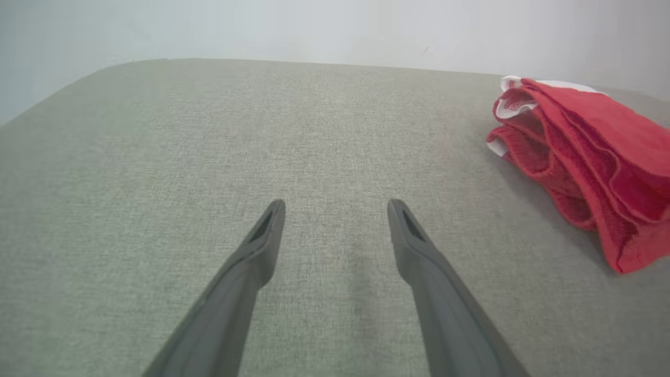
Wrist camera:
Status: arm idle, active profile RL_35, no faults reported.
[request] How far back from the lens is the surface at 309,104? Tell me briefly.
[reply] Its depth is about 10.5 inches.
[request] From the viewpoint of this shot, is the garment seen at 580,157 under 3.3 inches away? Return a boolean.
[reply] false
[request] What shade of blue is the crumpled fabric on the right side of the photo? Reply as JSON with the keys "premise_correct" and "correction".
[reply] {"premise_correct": false, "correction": "The fabric is red with some white parts, not blue."}
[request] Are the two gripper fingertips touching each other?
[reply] No, there is an open gap between the two fingertips.
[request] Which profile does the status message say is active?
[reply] RL_35
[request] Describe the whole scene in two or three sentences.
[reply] Two dark gripper fingers reach in from the bottom edge over a mostly empty, grey-green textured surface. A folded, rumpled red cloth with white parts lies at the right, partly cut off by the edge of the photo. A pale, plain background runs along the top.
